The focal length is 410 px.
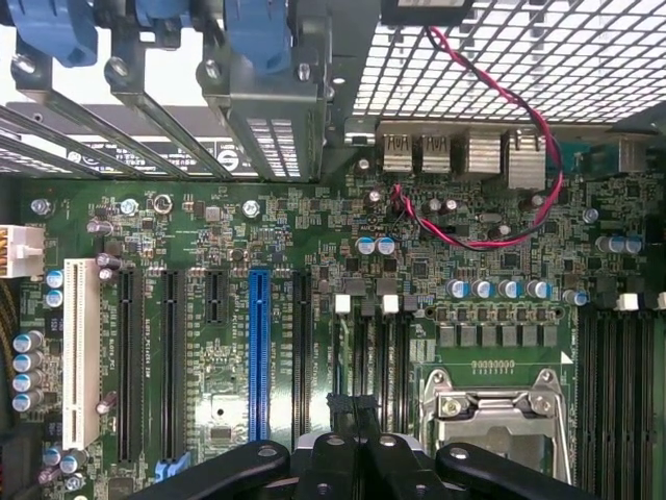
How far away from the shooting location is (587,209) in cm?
20.7

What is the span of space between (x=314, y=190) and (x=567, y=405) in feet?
0.556

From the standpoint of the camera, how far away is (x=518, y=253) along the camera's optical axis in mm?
207

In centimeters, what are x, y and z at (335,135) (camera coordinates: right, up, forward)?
(0.2, 5.3, 18.3)

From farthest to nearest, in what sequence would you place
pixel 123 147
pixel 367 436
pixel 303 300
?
pixel 303 300 → pixel 123 147 → pixel 367 436

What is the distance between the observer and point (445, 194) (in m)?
0.205

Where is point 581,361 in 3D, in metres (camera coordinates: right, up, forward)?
(0.127, -0.055, 0.207)

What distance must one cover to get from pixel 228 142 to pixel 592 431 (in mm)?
222

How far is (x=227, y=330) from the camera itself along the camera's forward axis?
20.0 cm

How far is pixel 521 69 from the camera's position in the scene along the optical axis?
0.398 feet

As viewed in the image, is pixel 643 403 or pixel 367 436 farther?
pixel 643 403

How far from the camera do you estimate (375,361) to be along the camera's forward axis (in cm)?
20.2

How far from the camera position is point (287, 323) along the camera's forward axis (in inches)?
7.92

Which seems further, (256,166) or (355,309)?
(355,309)

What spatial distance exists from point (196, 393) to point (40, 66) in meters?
0.154

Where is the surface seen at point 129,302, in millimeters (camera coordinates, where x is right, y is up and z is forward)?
(-95, -22, 190)

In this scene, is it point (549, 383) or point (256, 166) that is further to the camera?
point (549, 383)

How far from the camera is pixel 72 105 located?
10.2 cm

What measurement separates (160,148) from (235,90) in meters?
0.066

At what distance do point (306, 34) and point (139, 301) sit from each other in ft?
0.501

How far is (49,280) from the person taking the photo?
0.617 feet

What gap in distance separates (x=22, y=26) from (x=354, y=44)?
73 millimetres

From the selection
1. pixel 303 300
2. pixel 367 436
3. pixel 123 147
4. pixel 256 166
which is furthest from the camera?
pixel 303 300
